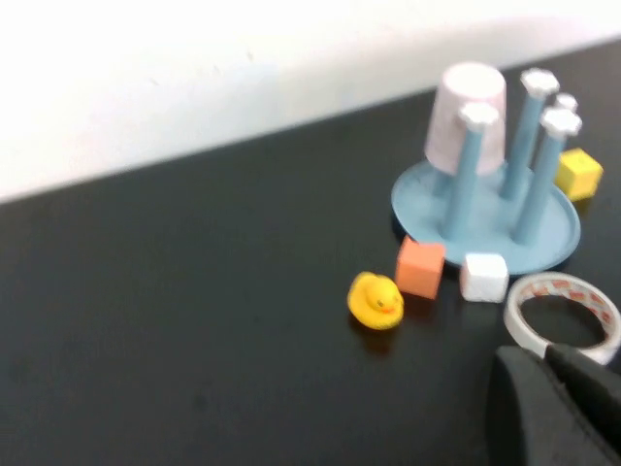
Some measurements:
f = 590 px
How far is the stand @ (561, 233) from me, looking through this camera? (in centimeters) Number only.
60.3
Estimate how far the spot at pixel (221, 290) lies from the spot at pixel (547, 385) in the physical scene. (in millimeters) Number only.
455
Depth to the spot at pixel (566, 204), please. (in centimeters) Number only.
63.2
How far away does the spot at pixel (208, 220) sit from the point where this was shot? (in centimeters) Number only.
61.0
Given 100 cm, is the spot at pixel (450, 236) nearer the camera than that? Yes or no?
Yes
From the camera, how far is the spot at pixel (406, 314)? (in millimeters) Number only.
518
